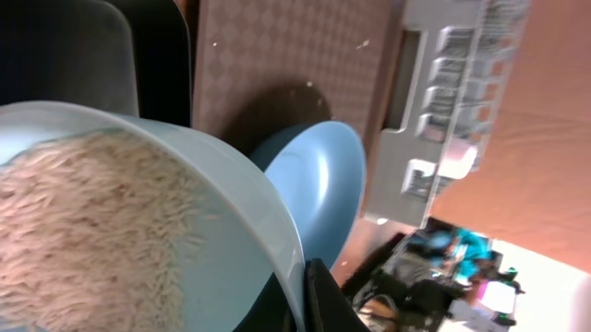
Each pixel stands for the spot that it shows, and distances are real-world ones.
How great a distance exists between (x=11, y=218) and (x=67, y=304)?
0.039 metres

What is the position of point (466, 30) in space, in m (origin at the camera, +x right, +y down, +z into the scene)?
(0.224, -0.180, 0.394)

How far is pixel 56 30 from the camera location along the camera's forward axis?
5.53 inches

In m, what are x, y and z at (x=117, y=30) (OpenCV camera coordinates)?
(-0.097, -0.073, 0.159)

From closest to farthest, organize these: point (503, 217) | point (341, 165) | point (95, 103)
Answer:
point (95, 103) < point (341, 165) < point (503, 217)

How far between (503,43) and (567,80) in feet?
0.705

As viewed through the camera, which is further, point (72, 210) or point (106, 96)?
point (106, 96)

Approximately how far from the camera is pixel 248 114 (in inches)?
9.85

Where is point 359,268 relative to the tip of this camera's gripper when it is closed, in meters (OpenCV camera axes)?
(0.123, 0.169, 0.498)

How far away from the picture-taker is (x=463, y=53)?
0.401 meters

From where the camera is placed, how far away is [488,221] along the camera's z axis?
0.976 meters

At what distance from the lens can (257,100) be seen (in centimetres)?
25.3

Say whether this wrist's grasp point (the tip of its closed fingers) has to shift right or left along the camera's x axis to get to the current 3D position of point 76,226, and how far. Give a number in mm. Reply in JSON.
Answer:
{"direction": "left", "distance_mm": 83}

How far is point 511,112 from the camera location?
0.878m

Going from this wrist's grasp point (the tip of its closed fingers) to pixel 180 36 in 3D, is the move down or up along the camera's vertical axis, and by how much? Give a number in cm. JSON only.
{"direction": "up", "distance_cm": 10.0}

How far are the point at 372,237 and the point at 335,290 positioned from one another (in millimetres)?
562

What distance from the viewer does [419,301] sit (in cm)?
55.3

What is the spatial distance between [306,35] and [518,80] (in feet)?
2.816

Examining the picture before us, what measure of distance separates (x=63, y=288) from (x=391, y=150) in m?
0.443

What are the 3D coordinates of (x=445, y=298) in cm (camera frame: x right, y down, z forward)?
(26.8, 23.9, 54.0)

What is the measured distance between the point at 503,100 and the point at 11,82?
3.495 feet

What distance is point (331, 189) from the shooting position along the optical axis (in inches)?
14.24

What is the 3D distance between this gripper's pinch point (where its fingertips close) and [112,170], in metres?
0.076

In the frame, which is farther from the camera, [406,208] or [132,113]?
[406,208]

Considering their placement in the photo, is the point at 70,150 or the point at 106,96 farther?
the point at 106,96

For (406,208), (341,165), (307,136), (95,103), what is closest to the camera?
(95,103)

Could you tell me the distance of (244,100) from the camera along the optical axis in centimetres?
24.1
